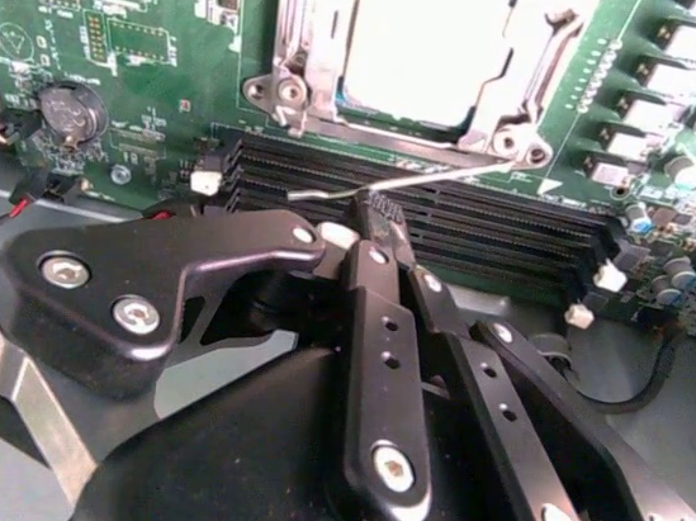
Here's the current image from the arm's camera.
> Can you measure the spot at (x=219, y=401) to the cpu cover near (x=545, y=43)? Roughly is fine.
Around 128 millimeters
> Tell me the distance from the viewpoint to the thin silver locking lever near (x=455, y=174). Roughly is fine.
Around 175 millimeters
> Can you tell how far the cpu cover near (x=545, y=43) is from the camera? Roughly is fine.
Around 139 millimeters
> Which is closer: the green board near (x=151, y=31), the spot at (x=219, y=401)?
The spot at (x=219, y=401)
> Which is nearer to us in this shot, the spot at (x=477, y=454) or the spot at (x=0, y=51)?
The spot at (x=477, y=454)
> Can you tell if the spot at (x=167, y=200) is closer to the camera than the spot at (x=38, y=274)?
No
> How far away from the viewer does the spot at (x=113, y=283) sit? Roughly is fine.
Around 74 millimeters
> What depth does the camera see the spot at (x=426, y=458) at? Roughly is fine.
Around 67 millimeters
